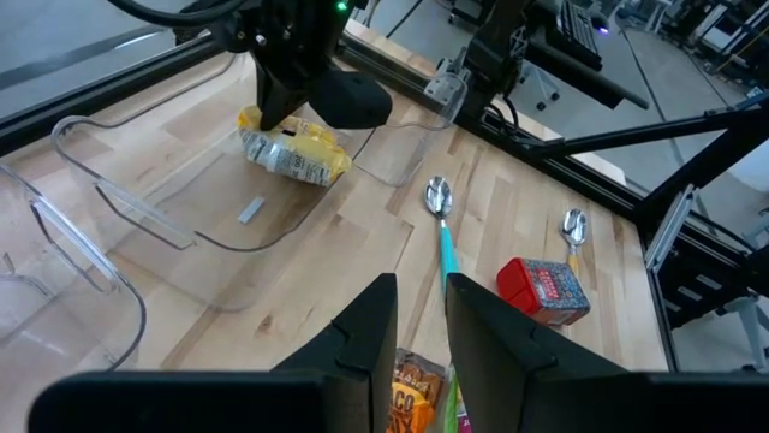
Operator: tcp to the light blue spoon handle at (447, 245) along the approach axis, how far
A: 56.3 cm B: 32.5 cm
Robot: B
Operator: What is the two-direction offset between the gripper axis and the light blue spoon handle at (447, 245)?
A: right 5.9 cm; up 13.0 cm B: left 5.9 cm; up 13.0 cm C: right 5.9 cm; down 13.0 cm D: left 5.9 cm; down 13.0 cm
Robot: C
